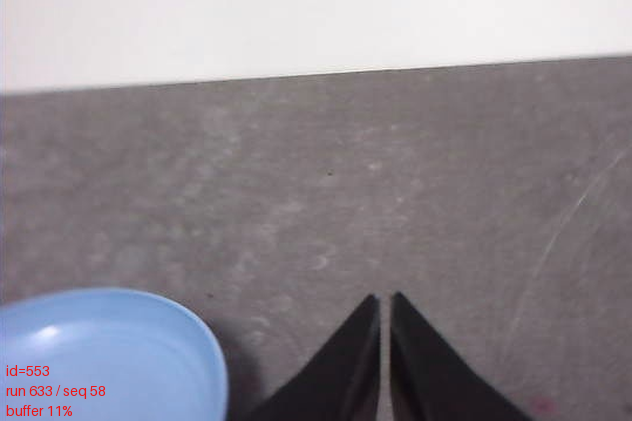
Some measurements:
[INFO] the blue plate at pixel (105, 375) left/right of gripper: left
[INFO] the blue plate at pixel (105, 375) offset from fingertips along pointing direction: 12.1 centimeters
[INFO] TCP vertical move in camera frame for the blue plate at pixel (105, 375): down
